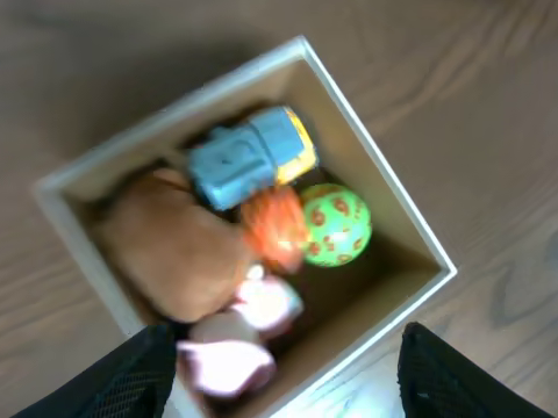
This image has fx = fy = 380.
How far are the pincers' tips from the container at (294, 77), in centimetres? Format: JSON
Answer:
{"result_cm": 22}
